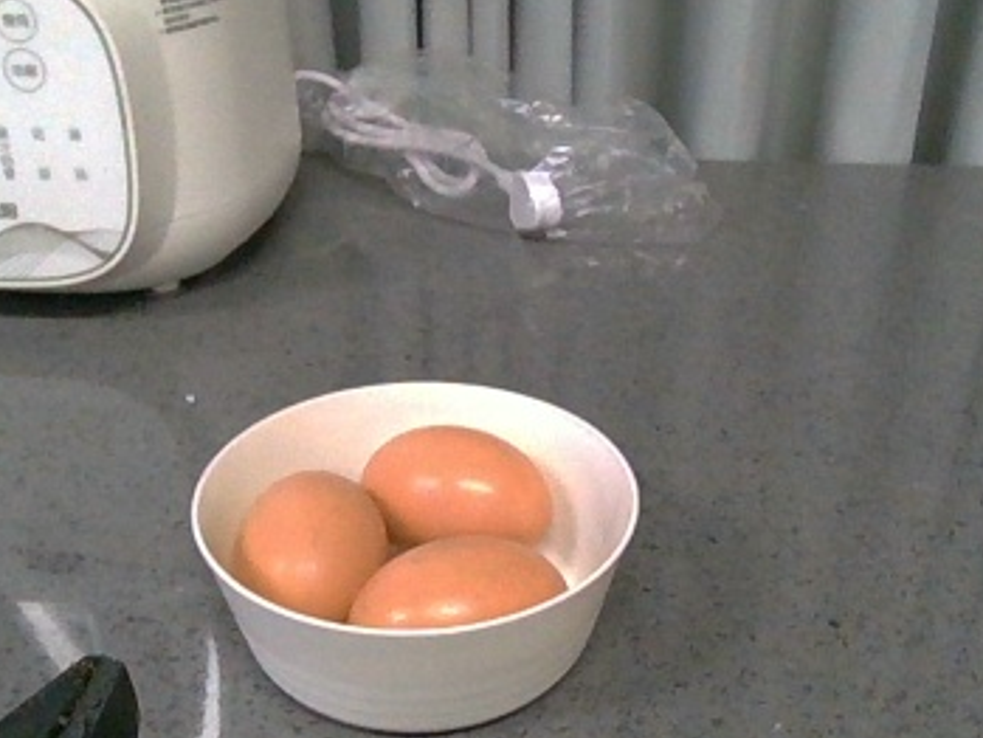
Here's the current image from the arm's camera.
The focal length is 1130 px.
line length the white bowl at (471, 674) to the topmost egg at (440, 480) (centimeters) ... 7.1
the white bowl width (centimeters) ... 10.9
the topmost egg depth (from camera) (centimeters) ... 32.2
